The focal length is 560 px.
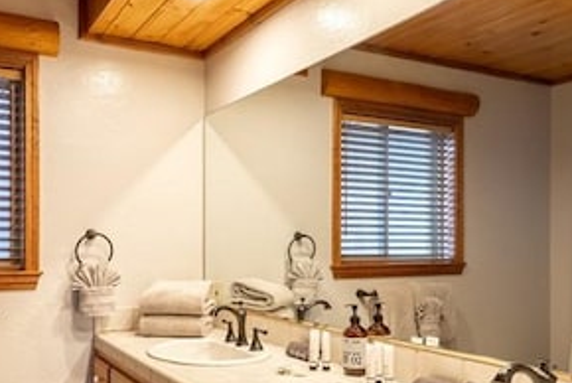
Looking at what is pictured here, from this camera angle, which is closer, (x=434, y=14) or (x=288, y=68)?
(x=434, y=14)

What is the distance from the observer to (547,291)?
134 centimetres

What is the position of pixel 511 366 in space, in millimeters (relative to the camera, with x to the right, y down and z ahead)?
(453, 361, 1185)

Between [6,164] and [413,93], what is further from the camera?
[6,164]

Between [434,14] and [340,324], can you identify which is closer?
[434,14]

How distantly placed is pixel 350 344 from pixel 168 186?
1278 millimetres

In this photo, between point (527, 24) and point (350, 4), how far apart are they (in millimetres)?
575

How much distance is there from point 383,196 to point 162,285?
1.01 metres

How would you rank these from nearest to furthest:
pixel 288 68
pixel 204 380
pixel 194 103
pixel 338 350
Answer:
pixel 204 380 → pixel 338 350 → pixel 288 68 → pixel 194 103

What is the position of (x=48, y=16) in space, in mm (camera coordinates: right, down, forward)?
(-996, -718, 2324)

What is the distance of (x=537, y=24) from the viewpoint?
4.68 ft

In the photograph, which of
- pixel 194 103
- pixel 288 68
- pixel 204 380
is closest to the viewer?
pixel 204 380

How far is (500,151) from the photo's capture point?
1531mm

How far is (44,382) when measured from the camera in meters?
2.15

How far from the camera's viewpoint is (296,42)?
2.11 m

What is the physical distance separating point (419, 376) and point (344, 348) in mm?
231

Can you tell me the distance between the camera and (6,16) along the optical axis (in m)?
2.19

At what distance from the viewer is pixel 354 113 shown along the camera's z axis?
1.93m

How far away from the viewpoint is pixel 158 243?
2.52m

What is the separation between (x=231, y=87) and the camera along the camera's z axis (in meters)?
2.52

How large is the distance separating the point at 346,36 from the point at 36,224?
137cm

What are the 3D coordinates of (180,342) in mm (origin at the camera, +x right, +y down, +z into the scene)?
(-418, 593, 2120)

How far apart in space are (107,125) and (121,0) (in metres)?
0.55
